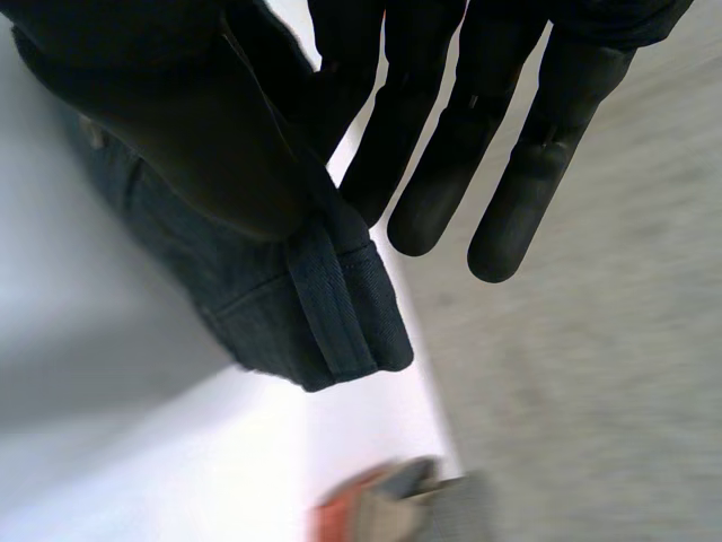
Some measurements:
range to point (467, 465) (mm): 749
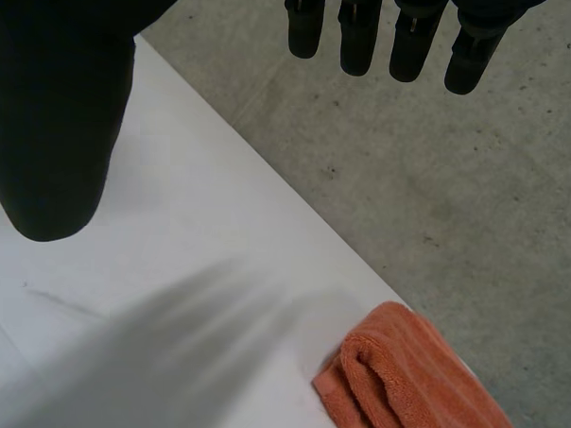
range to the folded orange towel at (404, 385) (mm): 283
